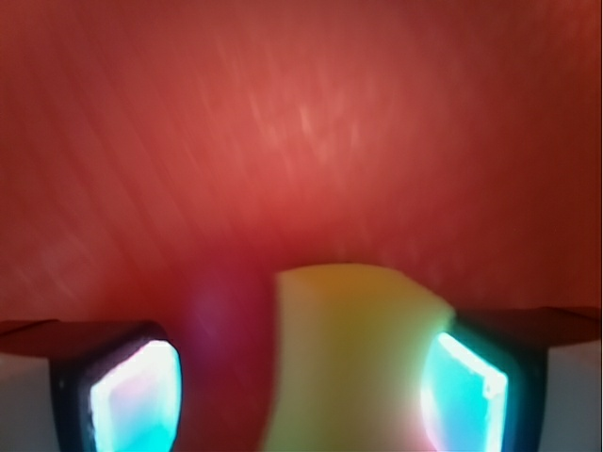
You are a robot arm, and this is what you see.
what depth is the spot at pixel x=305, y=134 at roughly 3.0 in
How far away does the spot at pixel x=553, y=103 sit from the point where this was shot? roughly 3.0 in
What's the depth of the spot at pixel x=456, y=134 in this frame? roughly 3.0 in
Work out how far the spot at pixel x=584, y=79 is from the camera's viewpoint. roughly 3.0 in
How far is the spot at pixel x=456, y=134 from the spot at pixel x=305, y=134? roughly 1.5 in
